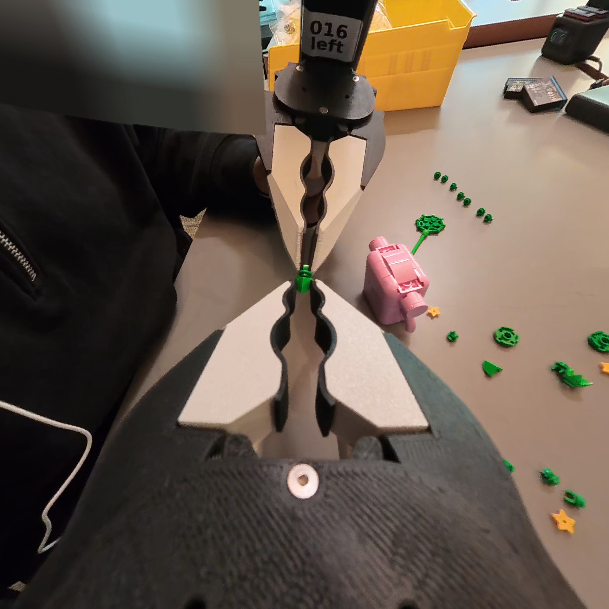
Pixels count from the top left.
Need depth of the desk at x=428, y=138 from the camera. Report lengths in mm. 374 mm
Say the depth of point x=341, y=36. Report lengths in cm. 16.7 cm
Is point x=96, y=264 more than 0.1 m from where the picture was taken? yes
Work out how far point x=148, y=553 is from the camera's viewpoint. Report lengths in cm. 4.1 cm
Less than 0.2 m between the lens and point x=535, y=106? no
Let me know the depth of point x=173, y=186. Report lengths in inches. 13.3 in
